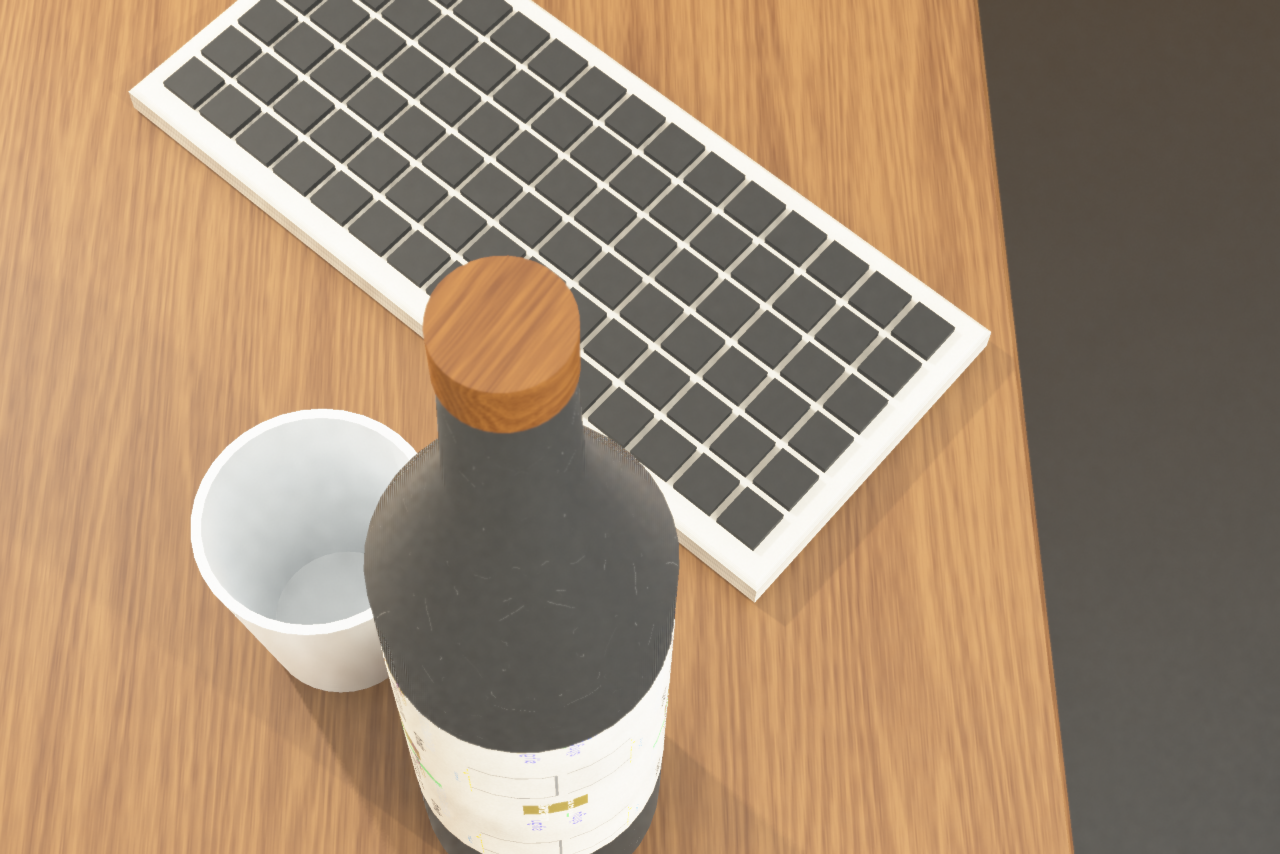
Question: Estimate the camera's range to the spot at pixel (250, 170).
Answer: Roughly 74.7 cm.

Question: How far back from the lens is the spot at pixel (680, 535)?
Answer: Roughly 69.3 cm.

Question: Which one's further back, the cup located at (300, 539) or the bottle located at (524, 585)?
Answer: The cup is further.

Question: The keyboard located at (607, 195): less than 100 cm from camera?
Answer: Yes.

